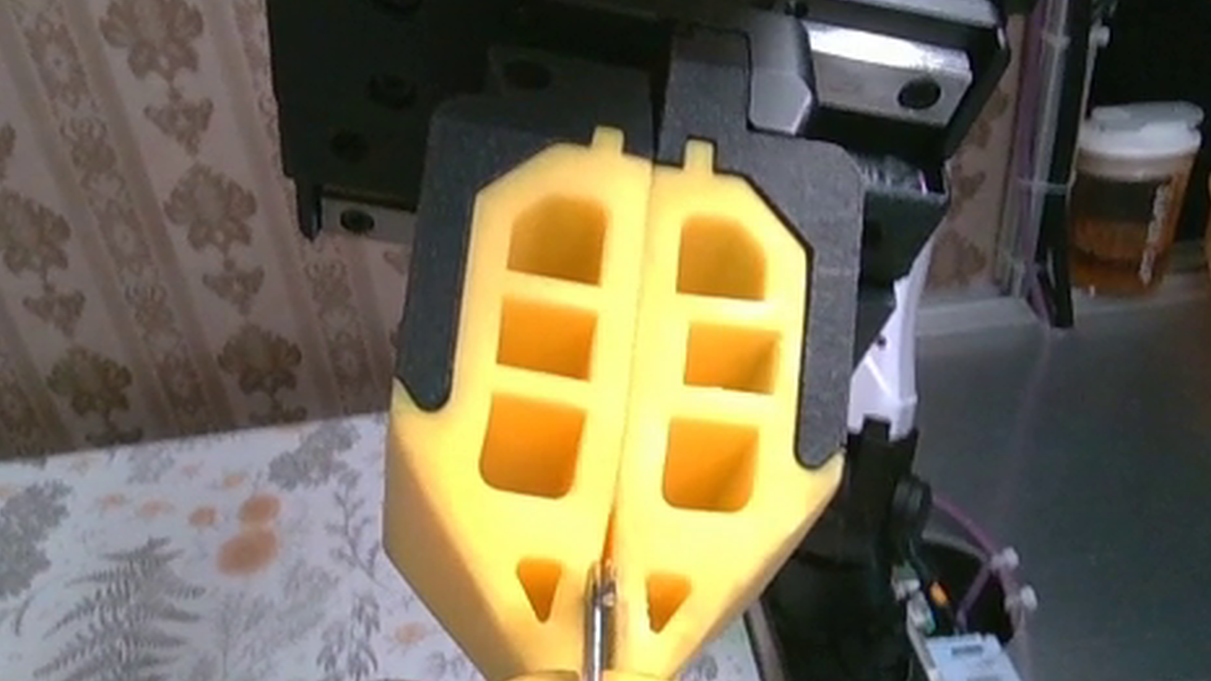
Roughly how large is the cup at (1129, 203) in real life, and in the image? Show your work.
Real size ≈ 14.5 cm
Edges: (1115, 292), (1145, 105)
Size in pixels = √((1145 - 1115)² + (292 - 105)²) = 189 px
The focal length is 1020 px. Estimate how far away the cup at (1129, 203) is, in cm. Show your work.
Depth = focal length × real size / size in pixels = 1020 × 14.5 / 189 = 78.3 cm
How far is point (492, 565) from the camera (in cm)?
10.3
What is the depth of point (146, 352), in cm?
81.2
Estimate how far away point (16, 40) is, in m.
0.67
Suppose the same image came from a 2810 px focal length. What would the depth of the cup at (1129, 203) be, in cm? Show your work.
Depth = focal length × real size / size in pixels = 2810 × 14.5 / 189 = 215.6 cm
